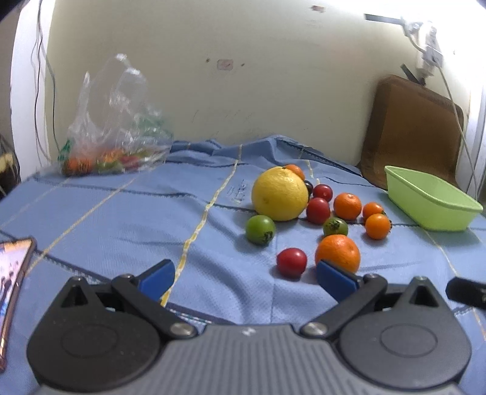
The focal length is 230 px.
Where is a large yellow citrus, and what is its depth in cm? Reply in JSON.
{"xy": [279, 192], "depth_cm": 24.3}
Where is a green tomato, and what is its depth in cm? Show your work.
Pixel: (260, 229)
Opposite edges: (253, 243), (267, 216)
Span in the image = sqrt((267 - 253)^2 + (243 - 216)^2) = 30 px
Physical span ≈ 2.9 cm
Distance from the camera = focal length * physical span / span in the image = 230 * 2.9 / 30 = 22.2 cm
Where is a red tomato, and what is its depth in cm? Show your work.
Pixel: (318, 210)
Opposite edges: (314, 223), (322, 198)
Span in the image = sqrt((322 - 314)^2 + (223 - 198)^2) = 26 px
Physical span ≈ 3.2 cm
Distance from the camera = focal length * physical span / span in the image = 230 * 3.2 / 26 = 28.3 cm
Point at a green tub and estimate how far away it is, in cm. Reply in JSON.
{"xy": [434, 203], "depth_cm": 23.8}
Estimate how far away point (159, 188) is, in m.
0.317
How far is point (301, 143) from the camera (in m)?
0.505
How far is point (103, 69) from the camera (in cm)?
27.5
